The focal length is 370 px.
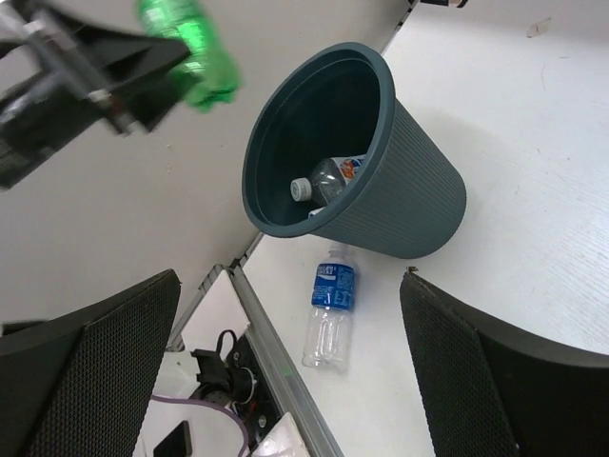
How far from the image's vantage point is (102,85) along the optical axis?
29.1cm

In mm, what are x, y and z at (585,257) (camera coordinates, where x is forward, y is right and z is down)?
(404, 308, 25)

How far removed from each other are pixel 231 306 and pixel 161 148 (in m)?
0.373

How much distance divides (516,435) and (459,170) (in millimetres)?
529

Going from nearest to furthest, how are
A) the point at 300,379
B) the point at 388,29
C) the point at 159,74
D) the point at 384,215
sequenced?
1. the point at 159,74
2. the point at 384,215
3. the point at 300,379
4. the point at 388,29

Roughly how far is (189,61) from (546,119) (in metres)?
0.438

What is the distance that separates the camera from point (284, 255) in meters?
0.777

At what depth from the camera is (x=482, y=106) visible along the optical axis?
546 mm

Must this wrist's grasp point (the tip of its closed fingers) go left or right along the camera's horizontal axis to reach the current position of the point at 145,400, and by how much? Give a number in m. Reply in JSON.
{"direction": "left", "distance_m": 0.045}

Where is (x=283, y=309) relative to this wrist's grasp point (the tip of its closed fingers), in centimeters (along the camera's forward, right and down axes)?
(58.3, -3.6, 13.2)

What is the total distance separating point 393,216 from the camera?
0.416 meters

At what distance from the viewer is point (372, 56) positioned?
37.6cm

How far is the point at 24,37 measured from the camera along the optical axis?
0.296 m

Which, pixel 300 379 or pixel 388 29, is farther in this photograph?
pixel 388 29

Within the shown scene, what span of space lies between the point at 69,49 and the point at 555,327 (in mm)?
535

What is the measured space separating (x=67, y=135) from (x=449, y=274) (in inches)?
18.56

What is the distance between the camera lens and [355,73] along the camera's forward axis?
0.440m

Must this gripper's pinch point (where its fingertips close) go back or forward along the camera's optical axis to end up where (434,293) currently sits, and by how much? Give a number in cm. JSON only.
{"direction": "back", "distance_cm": 3.5}

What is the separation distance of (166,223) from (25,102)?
1.722 ft

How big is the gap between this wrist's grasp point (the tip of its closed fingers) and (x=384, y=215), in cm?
27.7

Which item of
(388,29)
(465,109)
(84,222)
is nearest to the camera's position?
(465,109)

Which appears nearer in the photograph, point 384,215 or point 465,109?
point 384,215

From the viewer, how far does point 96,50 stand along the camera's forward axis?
304 mm

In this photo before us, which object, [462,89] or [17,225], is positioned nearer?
[462,89]

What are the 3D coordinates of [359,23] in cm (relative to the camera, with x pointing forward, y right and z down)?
(75.2, 11.1, -42.9)

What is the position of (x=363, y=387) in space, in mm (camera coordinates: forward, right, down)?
(554, 88, 229)

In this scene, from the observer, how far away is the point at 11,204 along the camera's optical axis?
643mm
